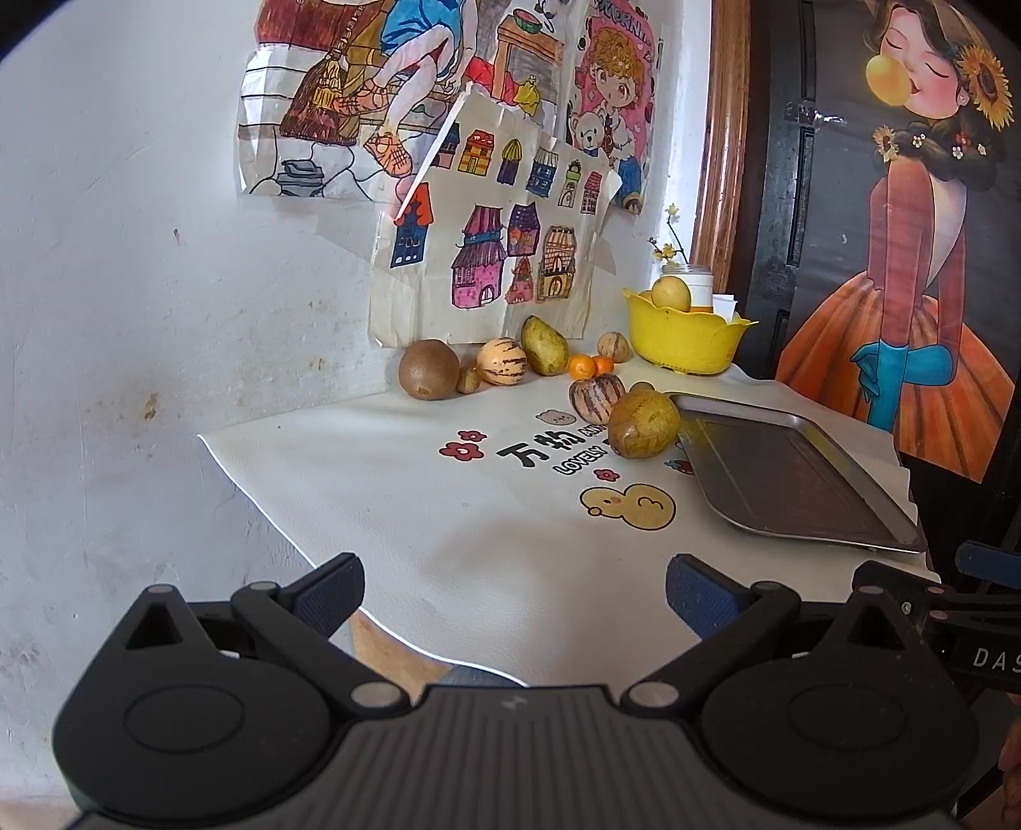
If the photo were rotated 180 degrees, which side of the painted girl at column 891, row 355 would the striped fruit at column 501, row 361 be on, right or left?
right
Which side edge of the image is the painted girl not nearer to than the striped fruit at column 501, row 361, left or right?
left
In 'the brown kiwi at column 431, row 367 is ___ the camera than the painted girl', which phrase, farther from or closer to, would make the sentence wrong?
farther from
